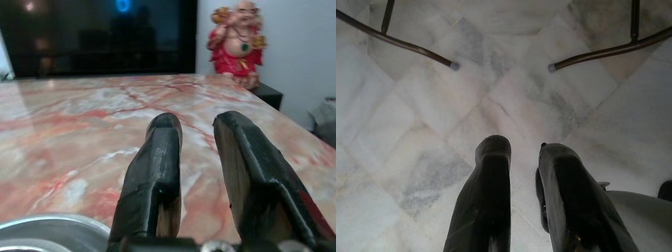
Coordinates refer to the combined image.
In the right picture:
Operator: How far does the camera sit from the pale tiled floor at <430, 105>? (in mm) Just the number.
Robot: 705
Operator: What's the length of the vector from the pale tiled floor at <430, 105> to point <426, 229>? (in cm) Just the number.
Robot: 38.9
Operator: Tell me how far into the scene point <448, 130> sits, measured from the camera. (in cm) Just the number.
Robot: 68.7
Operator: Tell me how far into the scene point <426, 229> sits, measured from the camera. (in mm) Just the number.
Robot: 652
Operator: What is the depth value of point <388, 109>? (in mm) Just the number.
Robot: 721
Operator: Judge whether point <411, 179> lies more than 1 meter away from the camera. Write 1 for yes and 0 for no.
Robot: 0
